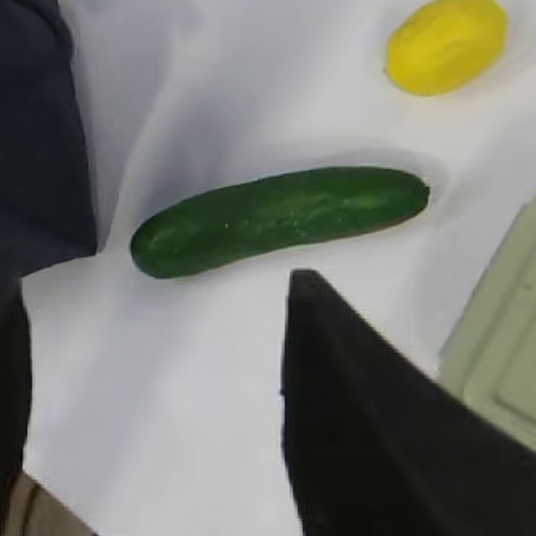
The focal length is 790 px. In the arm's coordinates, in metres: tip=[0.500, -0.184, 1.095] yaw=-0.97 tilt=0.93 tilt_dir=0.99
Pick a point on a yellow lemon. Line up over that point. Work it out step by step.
Yellow lemon: pixel (449, 41)
Where the gripper would land: (433, 448)
Offset right in the image ≈ 0.042 m
Offset up in the image ≈ 0.198 m
Image right, in the arm's axes = (cos(yaw), sin(yaw)) = (cos(-0.97), sin(-0.97)) = (0.565, -0.825)
Image up, in the arm's axes = (-sin(yaw), cos(yaw)) = (0.825, 0.565)
Move = offset right × image right + offset up × image up = 0.042 × (0.565, -0.825) + 0.198 × (0.825, 0.565) = (0.187, 0.077) m
Target = tip + move = (0.500, -0.184) + (0.187, 0.077) = (0.687, -0.107) m
Distance to move = √(0.187² + 0.077²) = 0.202 m
Already lined up (within 0.02 m)? 0.202 ≥ 0.02, so no
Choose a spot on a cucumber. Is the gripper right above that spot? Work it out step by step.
Cucumber: pixel (224, 226)
Where the gripper would land: (433, 448)
Offset right in the image ≈ -0.090 m
Offset up in the image ≈ 0.118 m
Image right, in the arm's axes = (cos(yaw), sin(yaw)) = (cos(-0.97), sin(-0.97)) = (0.565, -0.825)
Image up, in the arm's axes = (-sin(yaw), cos(yaw)) = (0.825, 0.565)
Move = offset right × image right + offset up × image up = -0.090 × (0.565, -0.825) + 0.118 × (0.825, 0.565) = (0.046, 0.141) m
Target = tip + move = (0.500, -0.184) + (0.046, 0.141) = (0.546, -0.043) m
Distance to move = √(0.046² + 0.141²) = 0.148 m
Lined up (within 0.02 m)? 0.148 ≥ 0.02, so no
